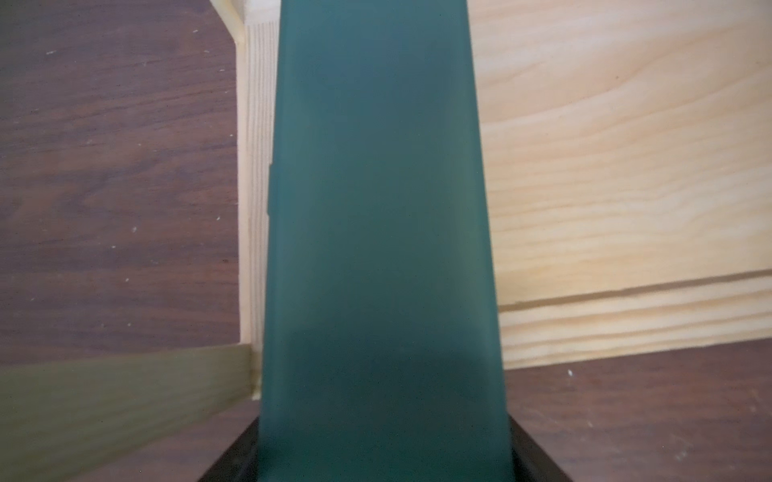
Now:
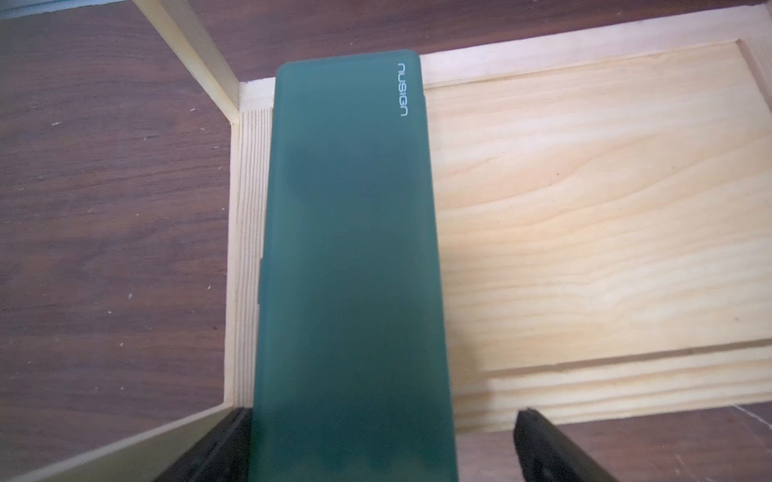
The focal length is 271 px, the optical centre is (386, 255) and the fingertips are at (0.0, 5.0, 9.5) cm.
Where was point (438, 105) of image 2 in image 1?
[475, 6]
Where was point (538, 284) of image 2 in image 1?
[596, 202]
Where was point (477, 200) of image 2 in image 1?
[522, 111]
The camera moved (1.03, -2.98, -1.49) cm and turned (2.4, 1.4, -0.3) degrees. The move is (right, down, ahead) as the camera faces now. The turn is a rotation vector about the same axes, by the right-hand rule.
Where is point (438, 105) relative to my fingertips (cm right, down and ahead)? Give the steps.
In image 1: (475, 6)
Lens distortion: small
With the camera's turn undone = (475, 6) rotated by (-2.4, -1.4, 0.3) degrees = (466, 28)
Shift in y = 28 − 105 = -77 px
Pixels from centre = 28 − 255 = -227 px
Depth = (focal length × move down − pixels from centre × move ahead) ÷ shift = (271 × (-2.98) − (-227) × (-1.49)) ÷ (-77) = (-807.58 − 338.23) ÷ (-77) = -1145.81 ÷ (-77) = 14.9 cm
Right of the camera ≈ 2.9 cm
Down from the camera ≈ -7.7 cm
Offset = (right, down, depth) − fingertips = (2.9, -7.7, 14.9) − (0.0, 5.0, 9.5) = (2.9, -12.7, 5.4) cm
Would the fingertips close on that exact spot? no
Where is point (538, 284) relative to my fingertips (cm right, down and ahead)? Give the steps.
In image 1: (596, 202)
Lens distortion: small
With the camera's turn undone = (596, 202) rotated by (-2.4, -1.4, 0.3) degrees = (584, 216)
Shift in y = 216 − 284 = -68 px
Pixels from centre = 216 − 255 = -39 px
Depth = (focal length × move down − pixels from centre × move ahead) ÷ shift = (271 × (-2.98) − (-39) × (-1.49)) ÷ (-68) = (-807.58 − 58.11) ÷ (-68) = -865.69 ÷ (-68) = 12.7 cm
Right of the camera = (x − centre x) × depth ÷ focal length = (538 − 386) × 12.7 ÷ 271 = 7.1 cm
Down from the camera = (y − centre y) × depth ÷ focal length = (284 − 255) × 12.7 ÷ 271 = 1.4 cm
Offset = (right, down, depth) − fingertips = (7.1, 1.4, 12.7) − (0.0, 5.0, 9.5) = (7.1, -3.6, 3.2) cm
Would the fingertips close on that exact spot? no
